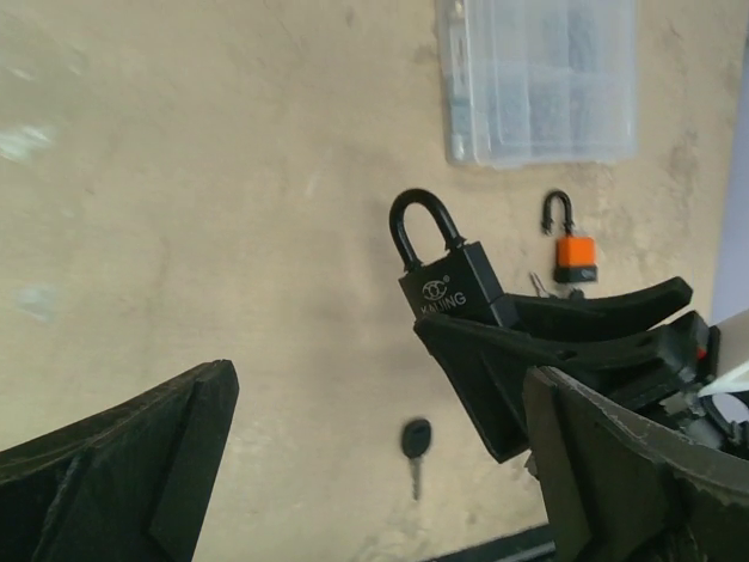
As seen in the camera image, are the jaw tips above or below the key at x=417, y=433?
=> above
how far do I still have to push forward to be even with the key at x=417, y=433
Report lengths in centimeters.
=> 9.3 cm
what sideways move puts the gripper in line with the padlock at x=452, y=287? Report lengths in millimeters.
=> right 32 mm
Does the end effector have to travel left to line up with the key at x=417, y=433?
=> no
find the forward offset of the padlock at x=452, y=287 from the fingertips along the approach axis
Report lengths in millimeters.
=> 98 mm
